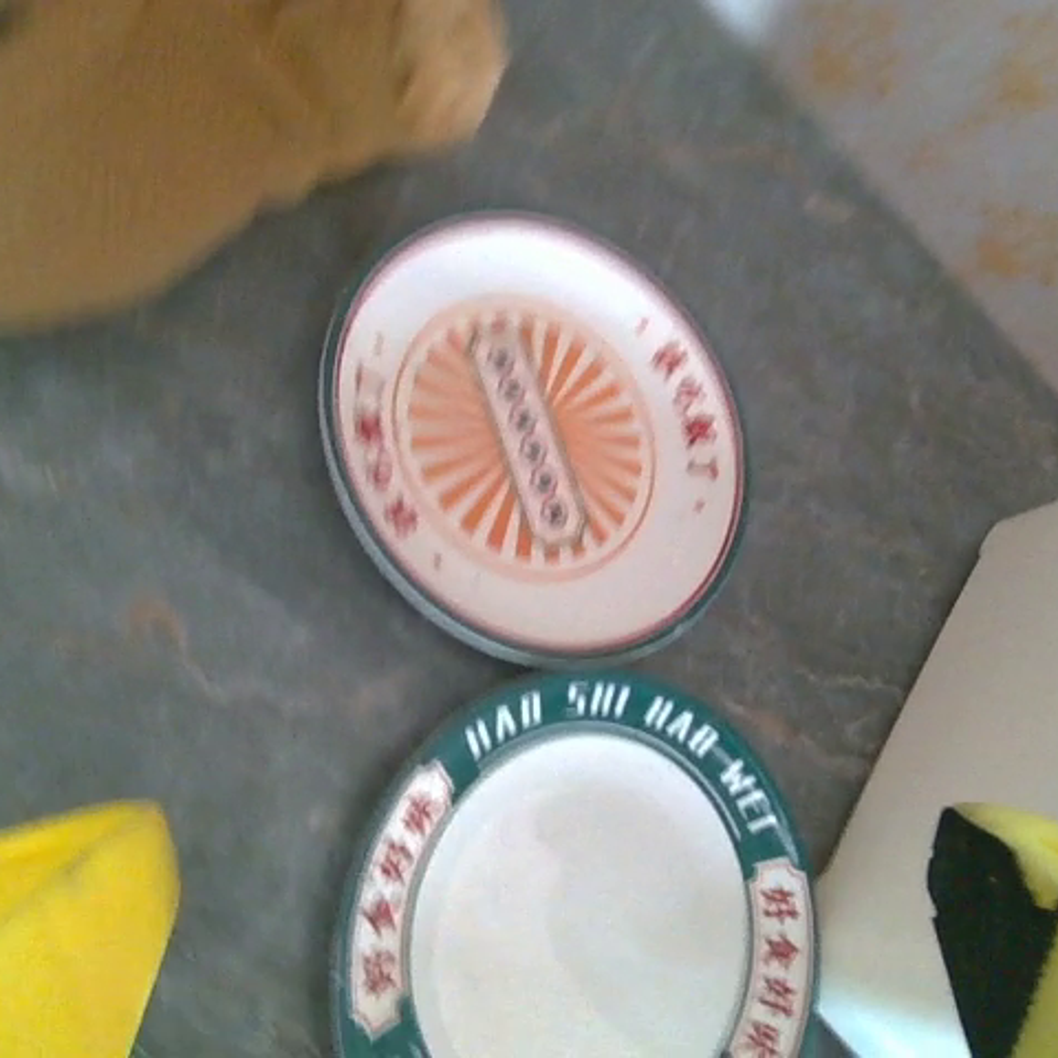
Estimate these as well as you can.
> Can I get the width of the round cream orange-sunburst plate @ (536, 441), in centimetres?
17.5 centimetres
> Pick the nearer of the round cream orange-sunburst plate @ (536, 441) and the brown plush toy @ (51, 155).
the brown plush toy
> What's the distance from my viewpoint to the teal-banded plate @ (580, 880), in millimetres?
300 millimetres
